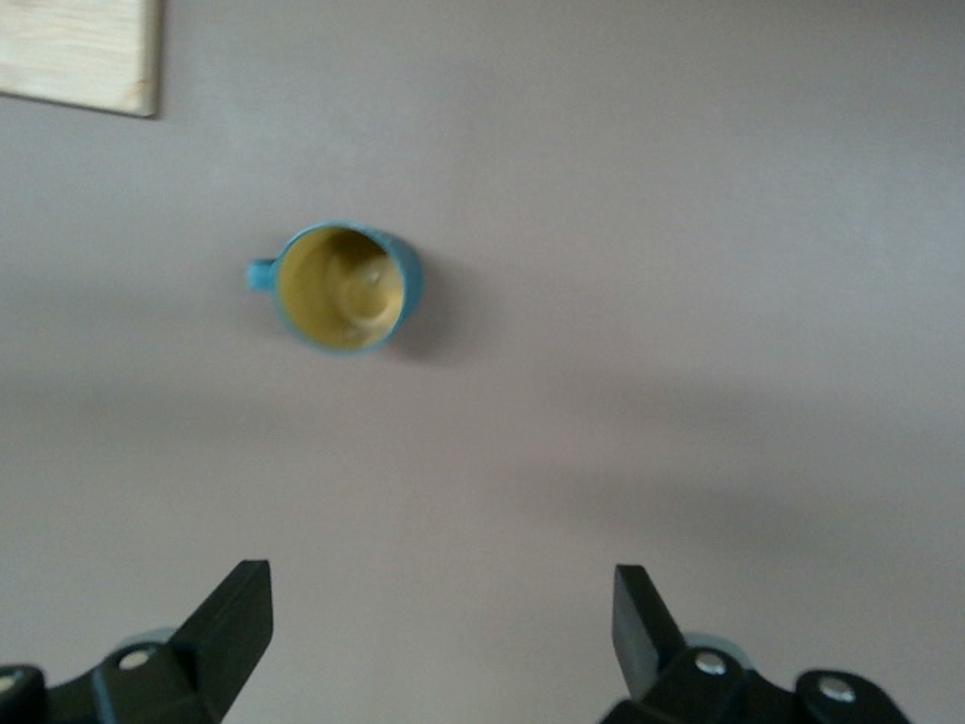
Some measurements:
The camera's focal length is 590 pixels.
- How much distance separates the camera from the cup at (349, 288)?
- 45.3 cm
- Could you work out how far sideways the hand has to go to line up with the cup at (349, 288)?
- 9.3 cm left
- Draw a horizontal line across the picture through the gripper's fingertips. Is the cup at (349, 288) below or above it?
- above
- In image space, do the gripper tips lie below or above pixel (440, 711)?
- above
